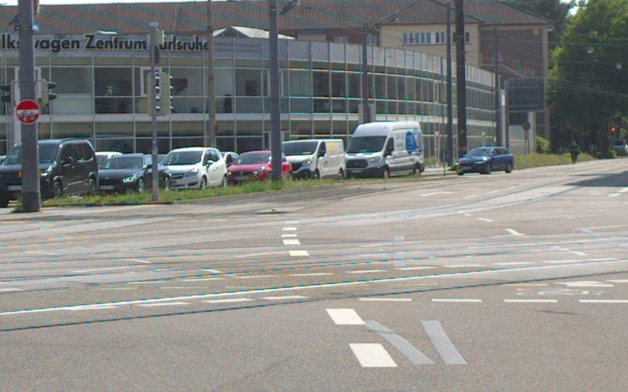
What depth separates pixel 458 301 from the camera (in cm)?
2046

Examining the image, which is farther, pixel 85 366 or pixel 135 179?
pixel 135 179

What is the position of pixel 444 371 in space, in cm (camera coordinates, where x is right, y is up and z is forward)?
(91, -122, 1510)

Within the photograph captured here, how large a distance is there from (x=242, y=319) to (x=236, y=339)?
1.64m

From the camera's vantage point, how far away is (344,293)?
2123cm

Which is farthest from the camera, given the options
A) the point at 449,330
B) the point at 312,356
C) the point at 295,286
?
the point at 295,286

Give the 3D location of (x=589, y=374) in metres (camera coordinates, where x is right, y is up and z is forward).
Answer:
(1.90, -1.23, 14.99)

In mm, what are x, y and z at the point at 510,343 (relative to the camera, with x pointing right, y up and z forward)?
(1523, -1144, 16826)

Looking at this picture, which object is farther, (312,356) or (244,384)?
(312,356)

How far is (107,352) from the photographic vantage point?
16.1m

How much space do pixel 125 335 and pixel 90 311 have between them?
2494 mm

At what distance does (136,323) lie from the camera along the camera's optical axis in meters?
18.4

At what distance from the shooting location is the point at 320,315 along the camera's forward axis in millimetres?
19032

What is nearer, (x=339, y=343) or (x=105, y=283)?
(x=339, y=343)

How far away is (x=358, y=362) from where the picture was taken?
15.7 m

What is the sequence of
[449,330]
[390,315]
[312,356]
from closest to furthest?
[312,356] < [449,330] < [390,315]

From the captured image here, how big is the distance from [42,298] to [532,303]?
4.90 metres

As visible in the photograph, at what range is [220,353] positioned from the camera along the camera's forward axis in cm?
1604

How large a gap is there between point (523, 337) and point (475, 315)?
1726mm

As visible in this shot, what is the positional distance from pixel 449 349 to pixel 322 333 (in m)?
1.38

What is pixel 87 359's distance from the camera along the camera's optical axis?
15609 mm

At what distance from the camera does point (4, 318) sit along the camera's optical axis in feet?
62.6

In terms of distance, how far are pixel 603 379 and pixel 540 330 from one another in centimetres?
314
